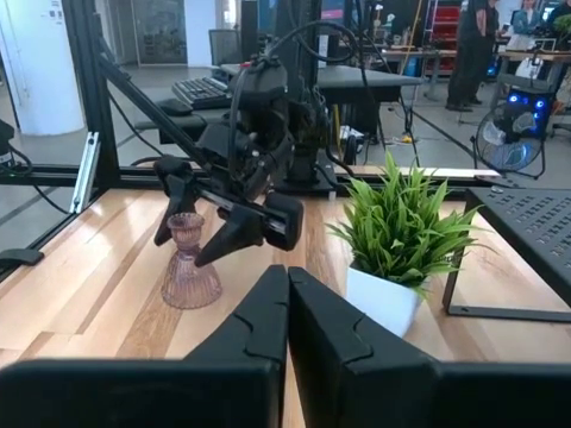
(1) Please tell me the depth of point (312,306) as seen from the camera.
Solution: roughly 8 centimeters
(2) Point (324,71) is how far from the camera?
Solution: roughly 117 centimeters
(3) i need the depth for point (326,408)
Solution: roughly 7 centimeters
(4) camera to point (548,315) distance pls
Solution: roughly 41 centimeters
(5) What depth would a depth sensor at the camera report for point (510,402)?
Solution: roughly 4 centimeters
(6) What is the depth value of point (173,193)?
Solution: roughly 42 centimeters
